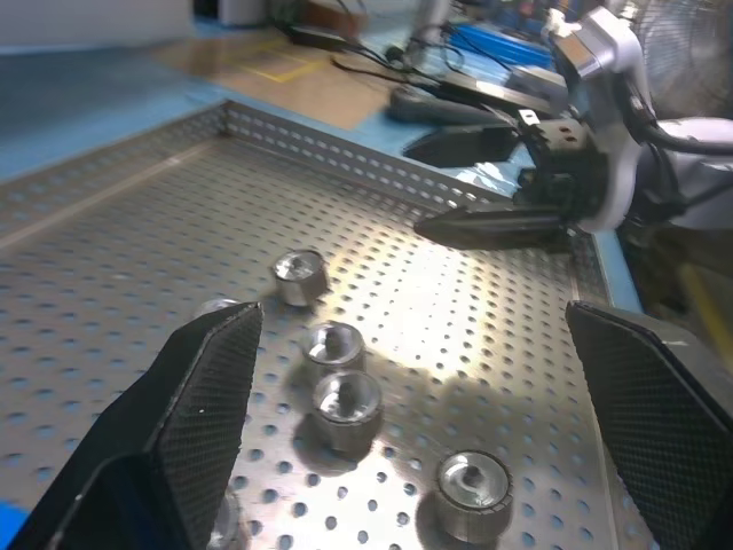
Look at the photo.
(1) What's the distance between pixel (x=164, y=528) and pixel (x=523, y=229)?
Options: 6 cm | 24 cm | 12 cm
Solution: 24 cm
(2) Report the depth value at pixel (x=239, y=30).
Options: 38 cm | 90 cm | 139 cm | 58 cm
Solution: 90 cm
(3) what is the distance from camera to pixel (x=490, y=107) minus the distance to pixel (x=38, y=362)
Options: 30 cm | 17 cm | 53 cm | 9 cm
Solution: 53 cm
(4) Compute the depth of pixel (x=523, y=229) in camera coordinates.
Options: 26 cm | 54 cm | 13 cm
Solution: 26 cm
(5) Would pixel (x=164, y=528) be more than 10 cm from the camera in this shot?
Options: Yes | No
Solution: No
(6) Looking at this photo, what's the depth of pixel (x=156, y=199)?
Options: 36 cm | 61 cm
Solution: 36 cm
